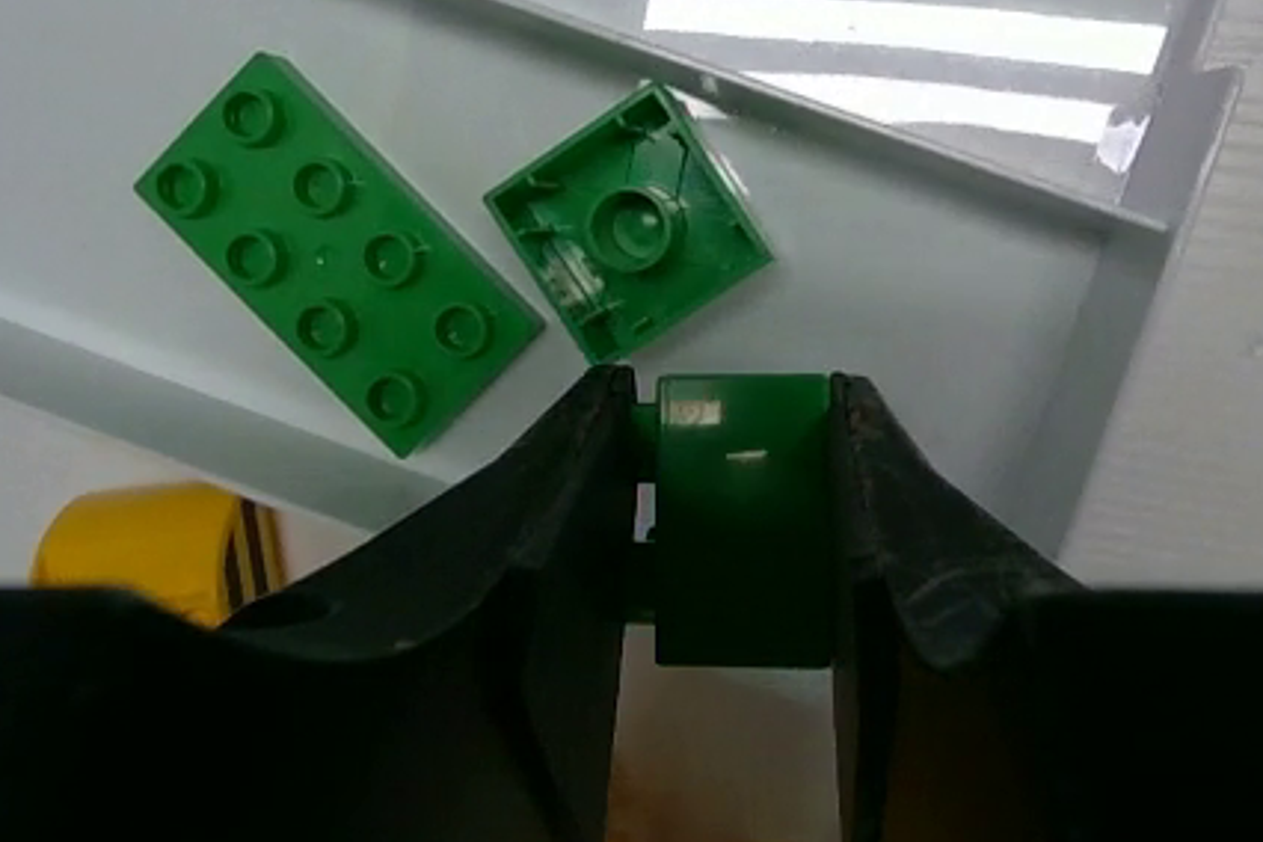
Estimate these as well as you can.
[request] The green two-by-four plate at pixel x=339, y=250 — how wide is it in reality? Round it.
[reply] Looks like 3 cm.
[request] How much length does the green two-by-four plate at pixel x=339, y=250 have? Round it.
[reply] I'd guess 6 cm.
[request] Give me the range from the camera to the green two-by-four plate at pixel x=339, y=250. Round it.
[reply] It's roughly 19 cm from the lens.
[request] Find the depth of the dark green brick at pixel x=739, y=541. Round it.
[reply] The dark green brick at pixel x=739, y=541 sits about 13 cm away.
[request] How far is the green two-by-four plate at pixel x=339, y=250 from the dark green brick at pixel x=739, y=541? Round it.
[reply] Roughly 9 cm in a straight line.
